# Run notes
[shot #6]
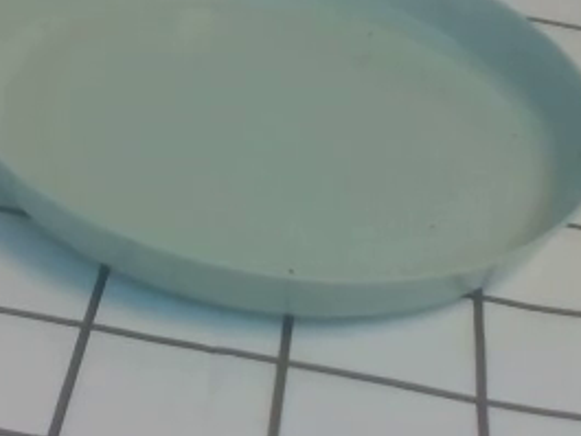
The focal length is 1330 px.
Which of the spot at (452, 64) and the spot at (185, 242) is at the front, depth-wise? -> spot at (185, 242)
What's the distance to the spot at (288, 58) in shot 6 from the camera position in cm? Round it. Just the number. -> 44
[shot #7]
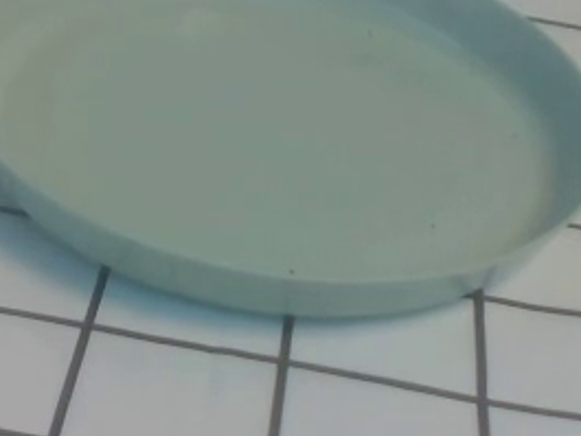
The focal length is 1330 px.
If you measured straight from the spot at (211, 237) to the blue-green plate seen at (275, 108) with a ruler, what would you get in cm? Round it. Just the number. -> 7
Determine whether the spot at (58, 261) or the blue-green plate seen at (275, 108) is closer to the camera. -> spot at (58, 261)
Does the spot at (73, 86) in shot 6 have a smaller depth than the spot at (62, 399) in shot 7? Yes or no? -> No.
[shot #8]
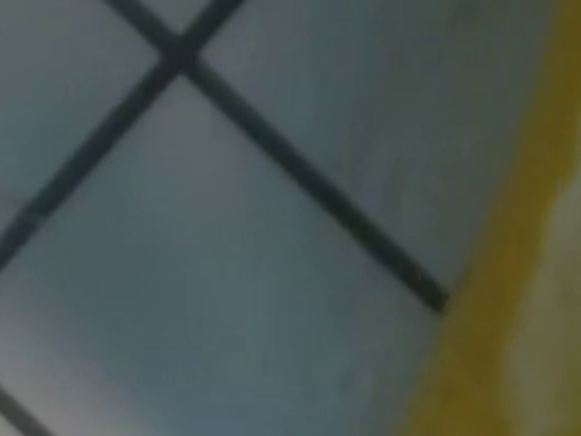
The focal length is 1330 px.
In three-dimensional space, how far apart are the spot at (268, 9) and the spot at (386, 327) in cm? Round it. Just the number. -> 4
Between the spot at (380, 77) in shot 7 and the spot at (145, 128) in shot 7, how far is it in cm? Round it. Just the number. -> 8
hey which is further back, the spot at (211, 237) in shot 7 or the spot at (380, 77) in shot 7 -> spot at (380, 77) in shot 7
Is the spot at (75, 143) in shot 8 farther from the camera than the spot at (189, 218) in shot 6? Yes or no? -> No.
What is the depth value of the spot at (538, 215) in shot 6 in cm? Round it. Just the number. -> 39
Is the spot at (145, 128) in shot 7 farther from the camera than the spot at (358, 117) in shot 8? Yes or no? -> Yes.
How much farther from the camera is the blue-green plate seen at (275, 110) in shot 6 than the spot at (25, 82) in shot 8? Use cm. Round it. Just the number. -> 25
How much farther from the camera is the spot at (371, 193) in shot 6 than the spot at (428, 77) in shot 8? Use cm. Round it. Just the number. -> 23
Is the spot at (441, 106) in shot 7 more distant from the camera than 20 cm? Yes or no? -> Yes.
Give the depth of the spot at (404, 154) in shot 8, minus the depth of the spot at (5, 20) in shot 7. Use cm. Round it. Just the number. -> -25
